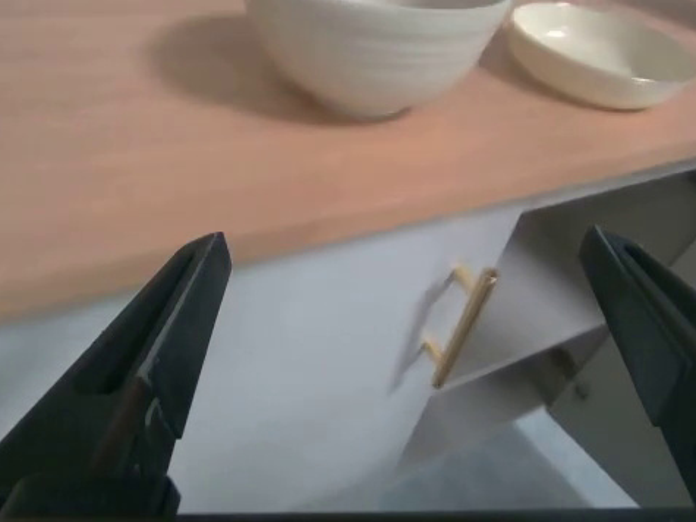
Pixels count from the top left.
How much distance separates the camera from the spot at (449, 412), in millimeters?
I'd say 973 mm.

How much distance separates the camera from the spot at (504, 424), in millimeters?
I'd say 953 mm.

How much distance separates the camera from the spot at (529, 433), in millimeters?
I'd say 965 mm.

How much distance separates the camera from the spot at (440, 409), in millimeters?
I'd say 973 mm.

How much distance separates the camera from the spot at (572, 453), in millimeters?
I'd say 947 mm.

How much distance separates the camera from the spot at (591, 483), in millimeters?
I'd say 910 mm.

